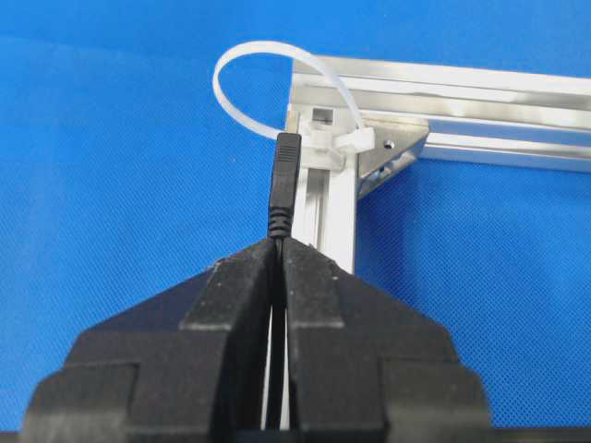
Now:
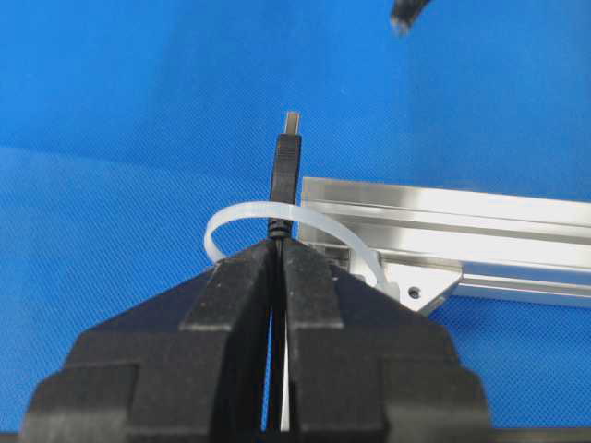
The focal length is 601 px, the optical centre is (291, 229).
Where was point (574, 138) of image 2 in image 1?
[538, 36]
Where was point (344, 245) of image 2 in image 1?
[330, 106]
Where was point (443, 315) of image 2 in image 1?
[414, 174]
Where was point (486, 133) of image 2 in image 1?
[459, 31]
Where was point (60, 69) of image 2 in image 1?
out of view
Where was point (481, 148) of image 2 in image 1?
[454, 43]
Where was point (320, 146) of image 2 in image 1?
[310, 40]
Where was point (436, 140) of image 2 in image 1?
[414, 36]
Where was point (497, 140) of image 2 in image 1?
[469, 37]
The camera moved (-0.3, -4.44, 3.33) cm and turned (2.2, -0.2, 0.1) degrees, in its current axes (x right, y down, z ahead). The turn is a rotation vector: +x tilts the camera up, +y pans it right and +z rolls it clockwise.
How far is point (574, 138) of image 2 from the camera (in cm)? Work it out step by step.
In image 1: (538, 36)
Lens distortion: small
With the camera's turn undone = (538, 36) rotated by (-2.2, 0.2, -0.1) degrees = (537, 60)
Disparity in y = 60 − 138 = -78 px
Pixels from centre = 60 − 229 = -169 px
Depth = (focal length × move down − pixels from centre × move ahead) ÷ disparity = (601 × (-4.44) − (-169) × 3.33) ÷ (-78) = (-2668.44 − (-562.77)) ÷ (-78) = -2105.67 ÷ (-78) = 27.0 cm
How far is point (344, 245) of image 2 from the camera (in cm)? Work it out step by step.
In image 1: (330, 106)
Lens distortion: small
With the camera's turn undone = (330, 106) rotated by (-2.2, 0.2, -0.1) degrees = (332, 130)
Disparity in y = 130 − 245 = -115 px
Pixels from centre = 130 − 229 = -99 px
Depth = (focal length × move down − pixels from centre × move ahead) ÷ disparity = (601 × (-4.44) − (-99) × 3.33) ÷ (-115) = (-2668.44 − (-329.67)) ÷ (-115) = -2338.77 ÷ (-115) = 20.3 cm
